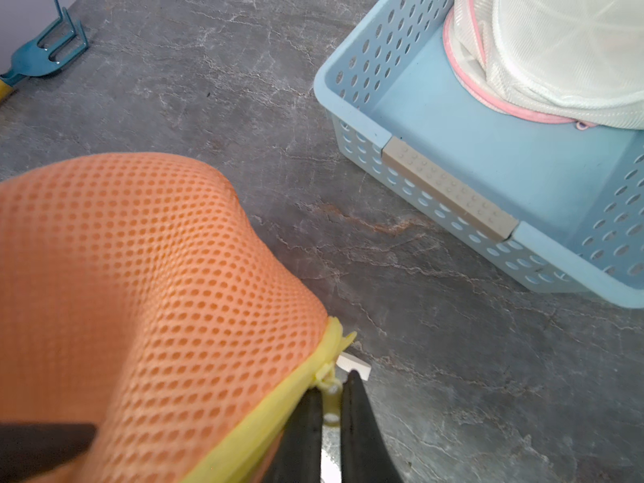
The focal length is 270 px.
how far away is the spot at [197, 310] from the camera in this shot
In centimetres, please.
~8.8cm
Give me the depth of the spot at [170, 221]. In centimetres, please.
~10.2cm
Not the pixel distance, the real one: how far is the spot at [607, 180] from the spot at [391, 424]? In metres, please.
~0.244m
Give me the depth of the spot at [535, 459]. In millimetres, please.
~182mm
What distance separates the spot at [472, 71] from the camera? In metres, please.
~0.233m
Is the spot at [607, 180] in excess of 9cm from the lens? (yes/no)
Yes
